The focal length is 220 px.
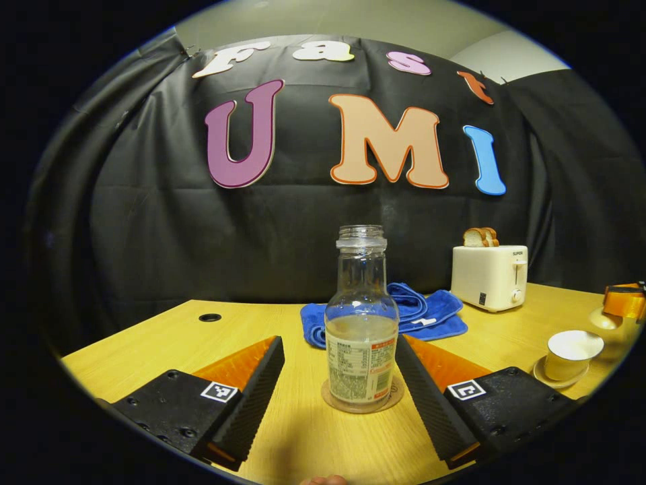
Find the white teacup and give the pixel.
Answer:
(570,353)

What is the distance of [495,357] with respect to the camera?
0.183 metres

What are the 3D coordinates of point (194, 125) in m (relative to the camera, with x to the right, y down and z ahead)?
(-0.394, -0.396, 0.472)

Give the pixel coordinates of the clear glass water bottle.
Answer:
(361, 324)

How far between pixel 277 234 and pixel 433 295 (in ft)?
1.313

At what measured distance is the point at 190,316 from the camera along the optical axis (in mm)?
397

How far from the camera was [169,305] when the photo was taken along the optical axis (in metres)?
0.503

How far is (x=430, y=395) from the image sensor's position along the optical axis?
0.067 meters

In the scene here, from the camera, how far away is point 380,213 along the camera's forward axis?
0.505m

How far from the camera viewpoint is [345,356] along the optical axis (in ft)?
0.454

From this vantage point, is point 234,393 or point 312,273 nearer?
point 234,393

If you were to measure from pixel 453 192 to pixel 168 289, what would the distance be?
2.897 ft

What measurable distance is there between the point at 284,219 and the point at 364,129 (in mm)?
331

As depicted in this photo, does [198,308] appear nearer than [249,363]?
No

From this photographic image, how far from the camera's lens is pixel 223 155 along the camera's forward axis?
1.564 ft

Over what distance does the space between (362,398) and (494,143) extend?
0.893 meters

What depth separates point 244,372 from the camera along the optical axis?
0.093m

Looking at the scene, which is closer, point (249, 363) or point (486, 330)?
point (249, 363)

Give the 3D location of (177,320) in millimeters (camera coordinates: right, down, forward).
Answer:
(-323, 189, 367)

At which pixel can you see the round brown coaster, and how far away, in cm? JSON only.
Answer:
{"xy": [326, 395], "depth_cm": 17.4}
